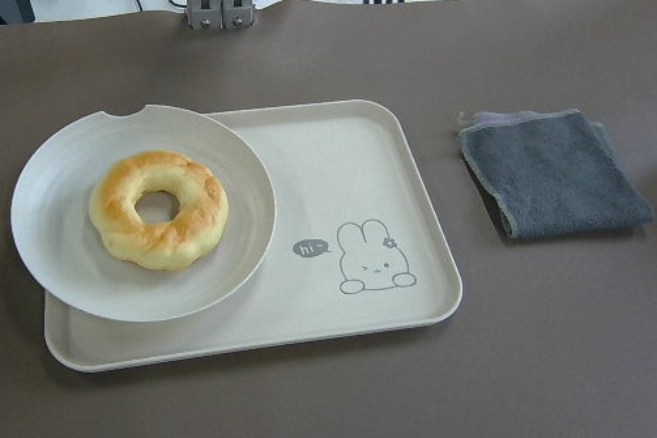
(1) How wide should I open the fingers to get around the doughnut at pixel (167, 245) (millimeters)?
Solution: 103 millimeters
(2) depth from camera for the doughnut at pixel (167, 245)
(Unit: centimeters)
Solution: 44.3 centimeters
